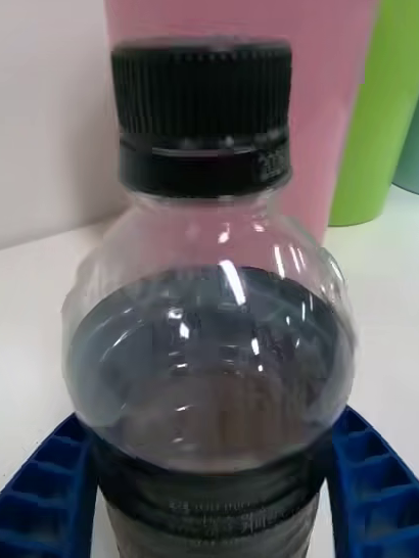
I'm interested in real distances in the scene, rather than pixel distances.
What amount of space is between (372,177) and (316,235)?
143 mm

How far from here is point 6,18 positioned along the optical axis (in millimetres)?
287

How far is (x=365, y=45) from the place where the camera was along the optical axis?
21.3cm

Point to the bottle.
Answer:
(213,362)

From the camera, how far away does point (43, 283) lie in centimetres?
32.5

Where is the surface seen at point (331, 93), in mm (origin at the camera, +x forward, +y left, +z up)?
(212, -65, 98)

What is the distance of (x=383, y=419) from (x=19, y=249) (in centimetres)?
32.4

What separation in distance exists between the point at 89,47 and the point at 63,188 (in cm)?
11.9

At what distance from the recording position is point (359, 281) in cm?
33.1

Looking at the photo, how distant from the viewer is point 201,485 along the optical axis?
0.294 ft

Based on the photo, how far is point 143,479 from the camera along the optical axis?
9.4 centimetres

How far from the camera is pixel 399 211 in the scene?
1.441 ft

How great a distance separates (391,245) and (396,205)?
9.5 centimetres

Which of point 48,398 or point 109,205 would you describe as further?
point 109,205

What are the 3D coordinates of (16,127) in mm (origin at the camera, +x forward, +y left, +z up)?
(324, 155, 122)

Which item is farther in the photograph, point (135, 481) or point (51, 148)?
point (51, 148)

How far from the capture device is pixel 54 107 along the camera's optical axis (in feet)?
1.090

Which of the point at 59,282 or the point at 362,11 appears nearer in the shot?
the point at 362,11
